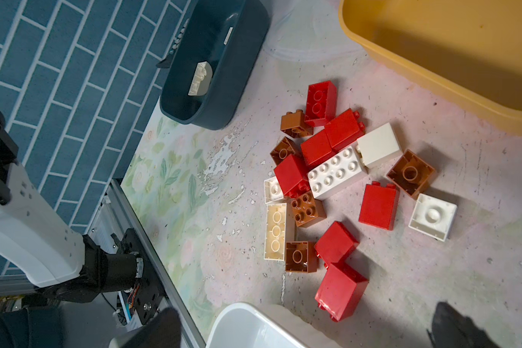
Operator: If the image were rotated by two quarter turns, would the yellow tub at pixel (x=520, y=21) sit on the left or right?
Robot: left
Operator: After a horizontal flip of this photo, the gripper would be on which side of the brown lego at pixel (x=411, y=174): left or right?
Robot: right
